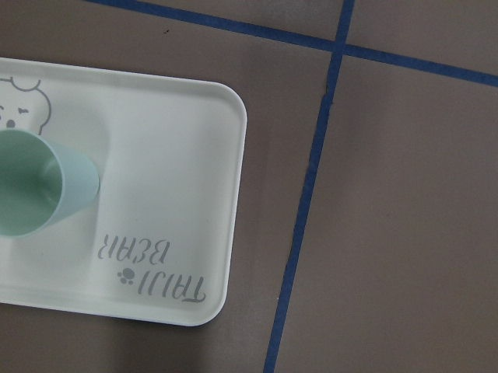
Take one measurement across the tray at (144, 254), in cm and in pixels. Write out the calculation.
Physical span ≈ 22.7 cm
Opposite edges: (97, 314), (125, 72)
Span in the image = √((125 − 97)² + (314 − 72)²) = 244 px
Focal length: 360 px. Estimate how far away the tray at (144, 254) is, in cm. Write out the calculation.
Distance = focal length × physical span ÷ span in the image = 360 × 22.7 ÷ 244 = 33.5 cm
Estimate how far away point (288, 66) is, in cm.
33.3
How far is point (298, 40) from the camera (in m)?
0.333
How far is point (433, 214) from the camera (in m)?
0.338
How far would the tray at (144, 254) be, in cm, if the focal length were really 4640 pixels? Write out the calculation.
Distance = focal length × physical span ÷ span in the image = 4640 × 22.7 ÷ 244 = 431.7 cm
